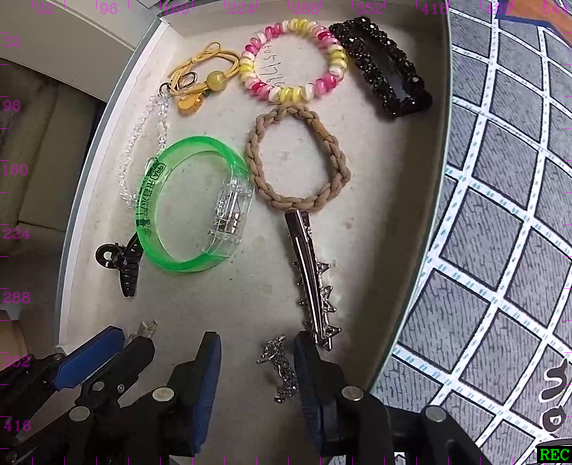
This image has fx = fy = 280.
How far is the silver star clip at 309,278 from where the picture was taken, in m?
The camera is 0.124 metres from the silver star clip at 309,278.

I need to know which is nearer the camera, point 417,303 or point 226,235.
Point 417,303.

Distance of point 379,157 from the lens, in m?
Approximately 0.129 metres.

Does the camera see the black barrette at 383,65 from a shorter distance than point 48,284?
Yes

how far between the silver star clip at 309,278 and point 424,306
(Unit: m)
It comes to 0.055 metres.

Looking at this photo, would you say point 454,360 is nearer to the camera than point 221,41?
Yes

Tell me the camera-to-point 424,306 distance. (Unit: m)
0.116 metres or so.

